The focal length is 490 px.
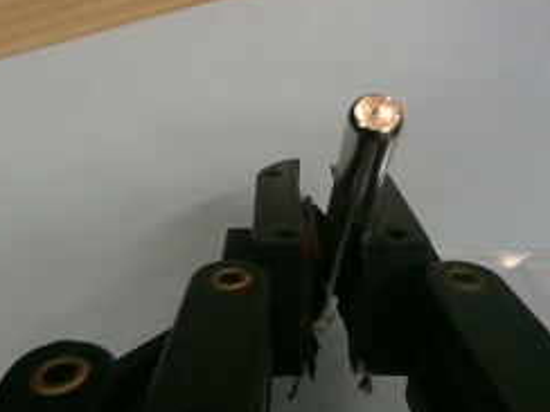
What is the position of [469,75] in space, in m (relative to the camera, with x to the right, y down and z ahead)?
(0.061, -0.041, 0.151)

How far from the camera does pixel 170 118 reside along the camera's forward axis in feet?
0.457

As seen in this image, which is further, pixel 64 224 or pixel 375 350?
pixel 64 224

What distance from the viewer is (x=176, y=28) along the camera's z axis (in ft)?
0.514

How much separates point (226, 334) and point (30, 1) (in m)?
0.184

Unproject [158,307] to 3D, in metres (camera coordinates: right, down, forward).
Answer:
(-0.027, 0.023, 0.114)

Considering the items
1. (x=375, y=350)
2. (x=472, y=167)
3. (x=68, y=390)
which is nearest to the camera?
(x=68, y=390)

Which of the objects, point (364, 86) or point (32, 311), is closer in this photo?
point (32, 311)

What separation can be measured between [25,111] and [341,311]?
0.108 meters

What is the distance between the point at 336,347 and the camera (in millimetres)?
94

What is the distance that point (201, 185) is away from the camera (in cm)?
12.9

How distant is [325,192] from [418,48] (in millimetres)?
71

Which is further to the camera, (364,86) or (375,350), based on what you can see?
(364,86)

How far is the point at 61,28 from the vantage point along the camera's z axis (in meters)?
0.182

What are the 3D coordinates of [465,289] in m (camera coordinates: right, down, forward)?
(0.027, 0.012, 0.069)

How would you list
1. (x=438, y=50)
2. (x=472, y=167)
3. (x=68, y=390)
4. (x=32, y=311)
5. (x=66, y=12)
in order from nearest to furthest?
(x=68, y=390) → (x=32, y=311) → (x=472, y=167) → (x=438, y=50) → (x=66, y=12)

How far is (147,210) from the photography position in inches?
4.93

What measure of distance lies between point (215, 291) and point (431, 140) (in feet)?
0.303

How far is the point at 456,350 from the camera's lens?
0.201 feet

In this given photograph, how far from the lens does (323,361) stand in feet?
0.302

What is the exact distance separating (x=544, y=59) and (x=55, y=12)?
0.583ft

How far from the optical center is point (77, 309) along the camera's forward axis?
113 mm

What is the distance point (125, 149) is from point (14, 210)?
0.032 metres
